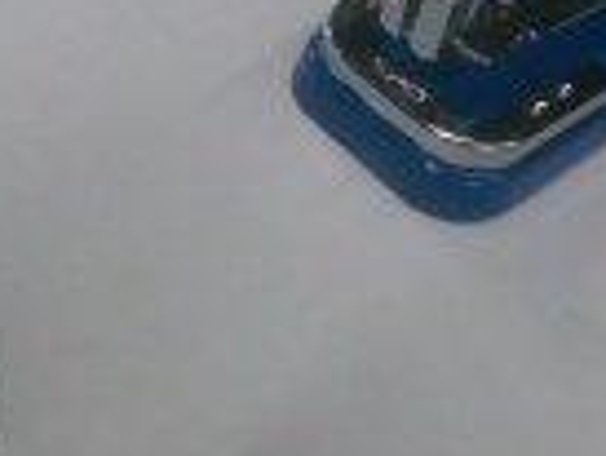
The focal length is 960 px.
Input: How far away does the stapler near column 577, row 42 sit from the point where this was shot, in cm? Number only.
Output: 21.0
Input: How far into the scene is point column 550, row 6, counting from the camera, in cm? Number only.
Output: 20.2
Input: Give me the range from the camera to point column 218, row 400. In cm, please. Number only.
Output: 16.2
